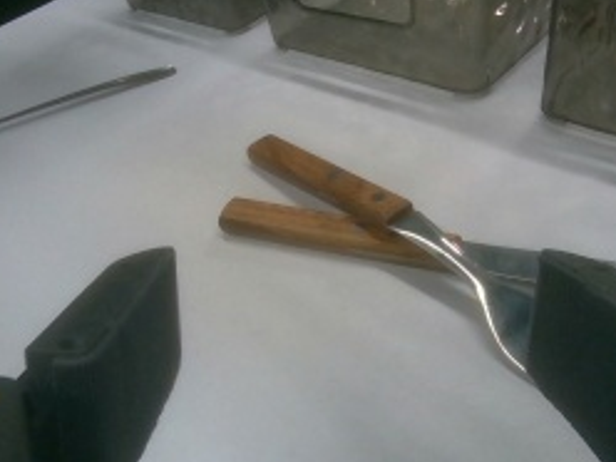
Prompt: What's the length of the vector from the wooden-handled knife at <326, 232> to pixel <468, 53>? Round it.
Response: 11 cm

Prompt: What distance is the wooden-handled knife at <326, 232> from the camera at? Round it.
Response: 21 cm

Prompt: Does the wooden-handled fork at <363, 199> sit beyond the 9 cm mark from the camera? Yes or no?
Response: yes

